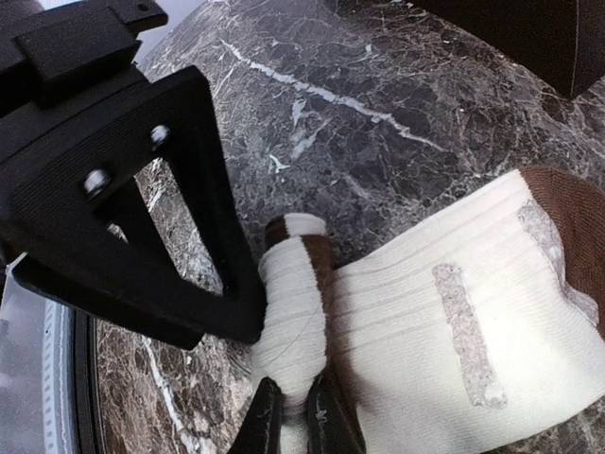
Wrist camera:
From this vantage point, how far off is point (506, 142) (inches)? Point (506, 142) sits about 3.9 in away.
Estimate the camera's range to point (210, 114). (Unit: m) Roughly 0.077 m.
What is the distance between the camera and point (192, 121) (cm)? Looks like 7.4 cm.
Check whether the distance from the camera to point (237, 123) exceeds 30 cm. Nope.
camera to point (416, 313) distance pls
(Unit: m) Close to 0.093 m.
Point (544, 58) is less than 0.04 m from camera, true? Nope.
